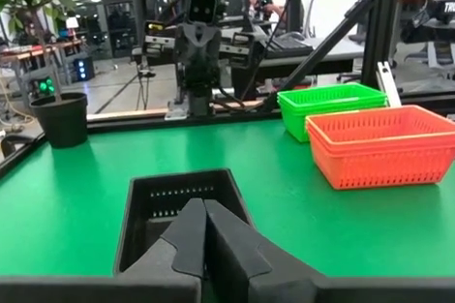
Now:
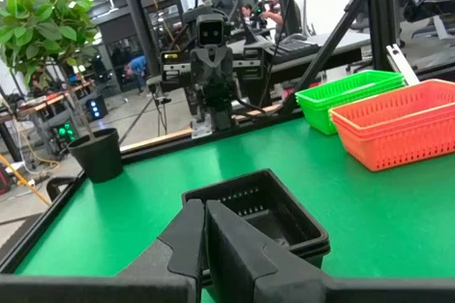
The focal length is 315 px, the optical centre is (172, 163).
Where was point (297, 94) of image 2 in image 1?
[279, 94]
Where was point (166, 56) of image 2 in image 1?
[150, 26]
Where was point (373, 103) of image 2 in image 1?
[350, 118]
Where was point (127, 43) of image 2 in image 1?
[127, 7]
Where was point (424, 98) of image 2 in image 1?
[401, 123]
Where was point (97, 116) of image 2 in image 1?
[83, 78]
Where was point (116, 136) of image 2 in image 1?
[84, 103]
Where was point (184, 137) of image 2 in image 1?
[156, 117]
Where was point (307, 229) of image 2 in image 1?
hidden
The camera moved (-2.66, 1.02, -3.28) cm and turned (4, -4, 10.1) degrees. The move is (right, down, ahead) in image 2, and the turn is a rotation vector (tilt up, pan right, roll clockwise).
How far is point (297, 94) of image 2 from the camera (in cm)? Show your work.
Same point in image 1: (279, 94)
Lens distortion: small
Without the rotation = (279, 94) rotated by (-4, 4, -10.1) degrees = (290, 95)
Parallax in x = 290 − 297 = -7 px, too small to triangulate
Depth ≈ 62.9 cm
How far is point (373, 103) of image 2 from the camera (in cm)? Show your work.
Same point in image 1: (350, 118)
Lens distortion: small
Without the rotation = (350, 118) rotated by (-4, 4, -10.1) degrees = (369, 105)
Parallax in x = 369 − 373 = -4 px, too small to triangulate
Depth ≈ 48.2 cm
